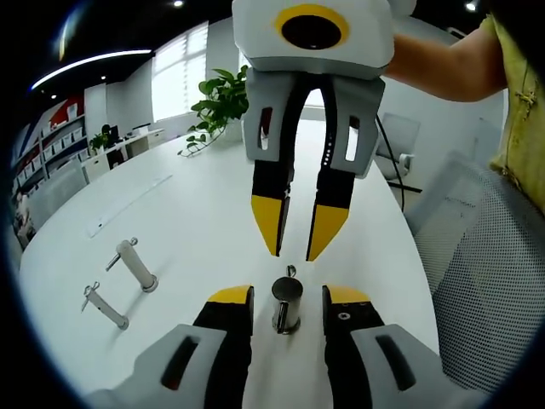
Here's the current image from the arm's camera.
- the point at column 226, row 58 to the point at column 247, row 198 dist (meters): 2.75
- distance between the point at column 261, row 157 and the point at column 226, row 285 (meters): 0.14
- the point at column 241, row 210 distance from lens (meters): 0.29
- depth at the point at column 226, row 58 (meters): 1.84
